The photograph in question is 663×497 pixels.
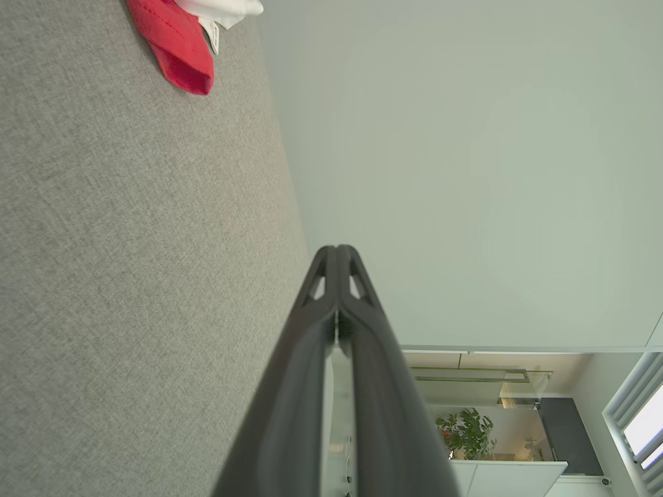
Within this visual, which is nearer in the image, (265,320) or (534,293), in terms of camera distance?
(265,320)

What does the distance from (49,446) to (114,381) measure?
0.107ft

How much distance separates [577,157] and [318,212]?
1.741 feet

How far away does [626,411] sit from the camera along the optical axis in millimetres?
2597

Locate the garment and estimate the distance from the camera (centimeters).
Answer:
[176, 48], 16.6 centimeters

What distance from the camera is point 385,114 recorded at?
647 mm

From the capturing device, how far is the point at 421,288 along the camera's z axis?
0.86m

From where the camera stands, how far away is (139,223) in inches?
6.41

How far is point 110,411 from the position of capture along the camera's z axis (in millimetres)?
153

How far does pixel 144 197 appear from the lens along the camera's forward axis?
165 mm

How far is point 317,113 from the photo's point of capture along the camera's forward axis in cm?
66.3

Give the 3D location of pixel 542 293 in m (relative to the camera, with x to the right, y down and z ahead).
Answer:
(0.504, 0.108, 0.812)

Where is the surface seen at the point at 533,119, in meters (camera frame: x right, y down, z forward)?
(0.373, -0.240, 0.615)

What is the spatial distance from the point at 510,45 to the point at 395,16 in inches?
7.90

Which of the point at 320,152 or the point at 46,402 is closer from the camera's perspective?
the point at 46,402

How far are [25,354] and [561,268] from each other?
908mm

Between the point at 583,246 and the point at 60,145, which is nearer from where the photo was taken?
the point at 60,145

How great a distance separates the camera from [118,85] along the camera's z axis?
14.8cm
